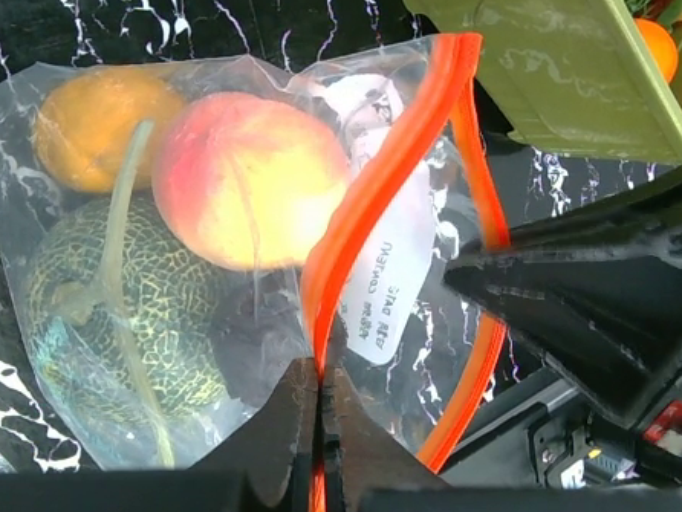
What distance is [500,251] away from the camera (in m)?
0.21

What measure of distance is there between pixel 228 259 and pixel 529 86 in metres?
0.28

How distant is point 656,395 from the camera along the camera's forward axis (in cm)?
17.8

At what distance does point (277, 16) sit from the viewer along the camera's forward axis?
395 millimetres

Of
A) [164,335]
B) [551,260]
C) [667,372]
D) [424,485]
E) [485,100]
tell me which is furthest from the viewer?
[485,100]

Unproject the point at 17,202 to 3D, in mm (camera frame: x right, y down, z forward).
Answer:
(-177, -29, 324)

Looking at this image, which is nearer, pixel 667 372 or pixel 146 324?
pixel 667 372

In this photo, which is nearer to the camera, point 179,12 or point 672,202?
point 672,202

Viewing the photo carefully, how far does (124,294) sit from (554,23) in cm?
28.4

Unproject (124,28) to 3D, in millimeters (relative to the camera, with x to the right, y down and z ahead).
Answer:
(-124, -130, 348)

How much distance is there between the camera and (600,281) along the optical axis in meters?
0.19

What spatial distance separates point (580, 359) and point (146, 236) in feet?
0.58

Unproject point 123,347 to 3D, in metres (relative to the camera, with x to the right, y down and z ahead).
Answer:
(-0.093, 0.039, 0.251)

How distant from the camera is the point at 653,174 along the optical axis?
2.048 ft

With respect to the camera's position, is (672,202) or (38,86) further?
(38,86)

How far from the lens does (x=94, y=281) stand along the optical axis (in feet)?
0.84

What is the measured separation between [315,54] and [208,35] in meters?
0.07

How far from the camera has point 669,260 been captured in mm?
166

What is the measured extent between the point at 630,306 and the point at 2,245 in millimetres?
314

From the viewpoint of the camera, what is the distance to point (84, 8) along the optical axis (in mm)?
336

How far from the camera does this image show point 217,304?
0.798 ft

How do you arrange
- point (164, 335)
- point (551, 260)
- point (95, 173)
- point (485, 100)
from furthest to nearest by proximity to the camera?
point (485, 100)
point (95, 173)
point (164, 335)
point (551, 260)

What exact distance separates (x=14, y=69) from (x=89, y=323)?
0.16 metres
